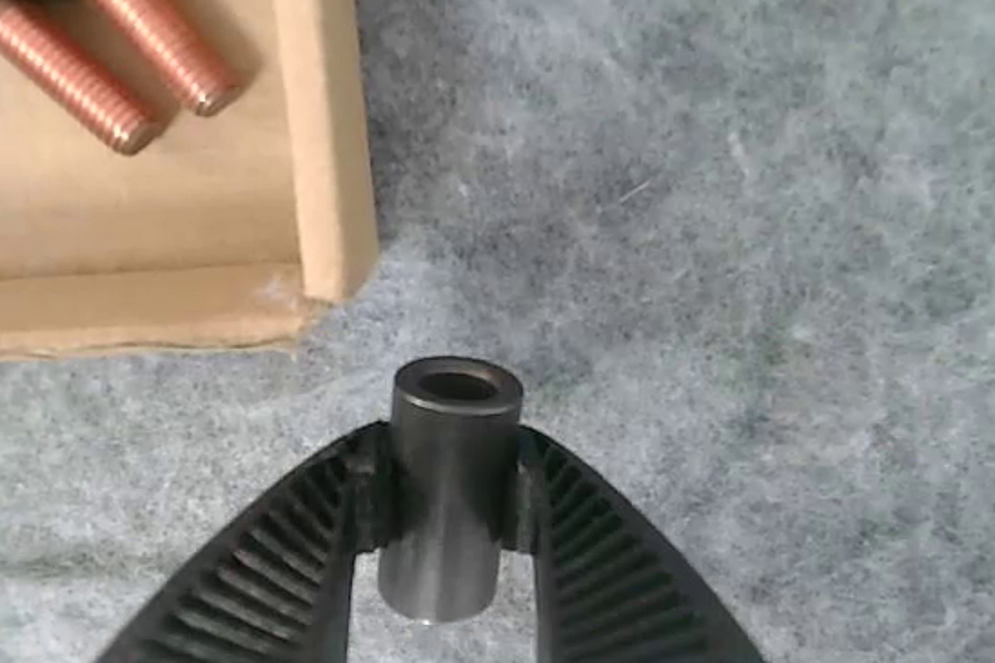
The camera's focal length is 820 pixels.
The image puts the cardboard box at a depth of 108 mm.
The estimate for the length of the dark sleeve is 40 mm.
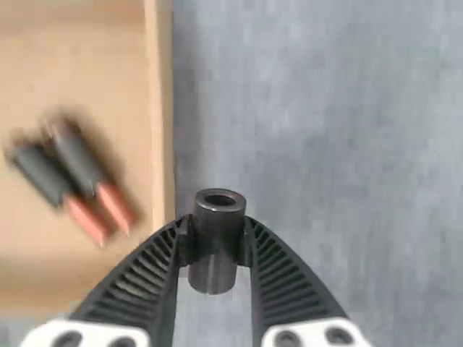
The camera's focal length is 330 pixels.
The image puts the black sleeve at a depth of 120 mm.
The estimate for the length of the black sleeve is 40 mm.
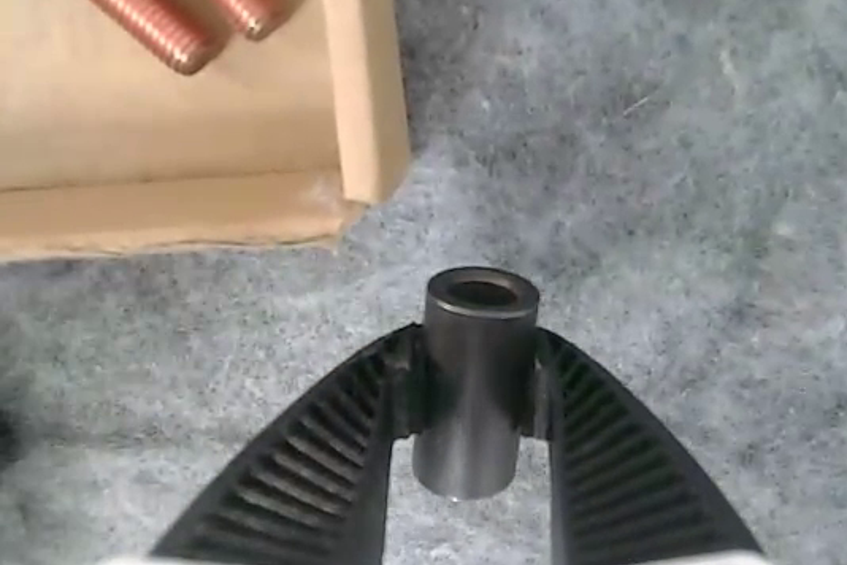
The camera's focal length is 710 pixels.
The image puts the black sleeve at a depth of 118 mm.
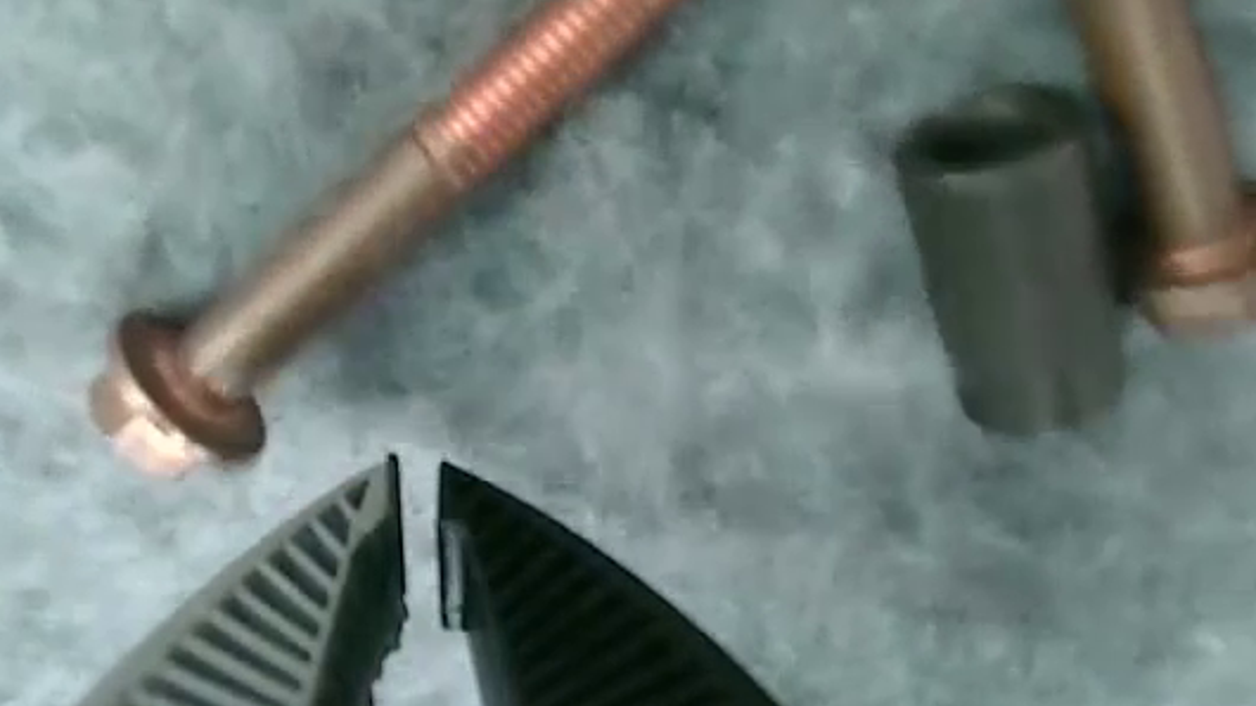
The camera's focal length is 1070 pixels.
The image puts the copper bolt at a depth of 111 mm.
